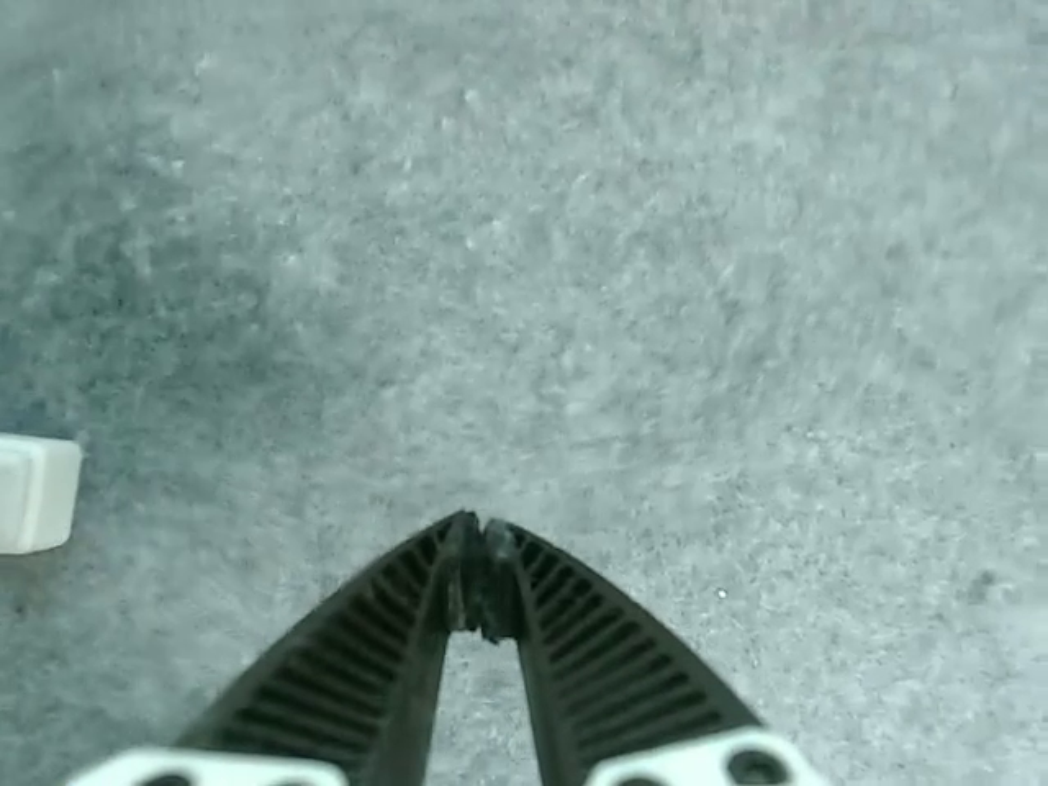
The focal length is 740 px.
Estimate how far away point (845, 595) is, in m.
0.227
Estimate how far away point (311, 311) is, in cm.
22.0
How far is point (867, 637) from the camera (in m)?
0.227
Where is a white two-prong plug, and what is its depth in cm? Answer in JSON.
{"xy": [38, 467], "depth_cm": 19.2}
